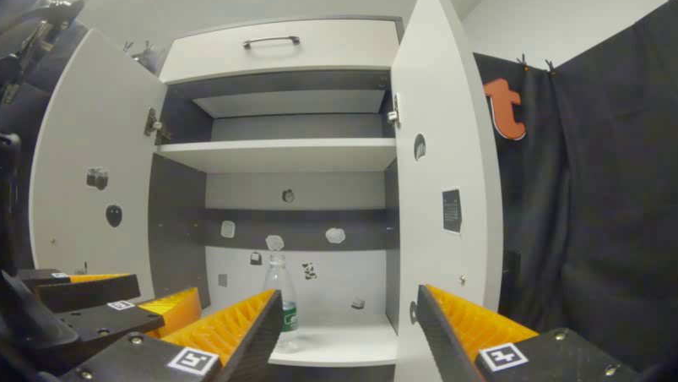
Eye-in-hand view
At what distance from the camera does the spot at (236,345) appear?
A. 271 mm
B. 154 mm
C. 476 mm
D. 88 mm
D
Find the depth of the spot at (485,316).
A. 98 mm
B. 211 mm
A
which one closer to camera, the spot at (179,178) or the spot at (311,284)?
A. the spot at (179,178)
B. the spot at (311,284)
A
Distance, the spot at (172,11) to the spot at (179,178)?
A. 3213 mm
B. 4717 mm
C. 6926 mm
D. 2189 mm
D
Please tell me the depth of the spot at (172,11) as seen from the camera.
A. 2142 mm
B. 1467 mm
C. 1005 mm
B
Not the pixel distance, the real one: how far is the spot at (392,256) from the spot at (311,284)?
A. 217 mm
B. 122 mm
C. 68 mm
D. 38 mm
A
